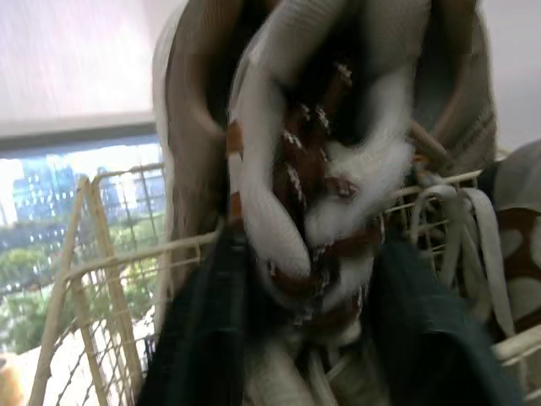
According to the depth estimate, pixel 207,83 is 4.3 in from the camera.
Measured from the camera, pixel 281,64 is 2.7 in away.
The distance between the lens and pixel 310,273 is 2.5 in.
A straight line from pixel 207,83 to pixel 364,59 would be 2.2 in long.
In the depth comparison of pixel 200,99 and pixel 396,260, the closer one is pixel 396,260.
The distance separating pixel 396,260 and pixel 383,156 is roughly 0.8 in.
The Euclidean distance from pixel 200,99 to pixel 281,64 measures 1.7 in.
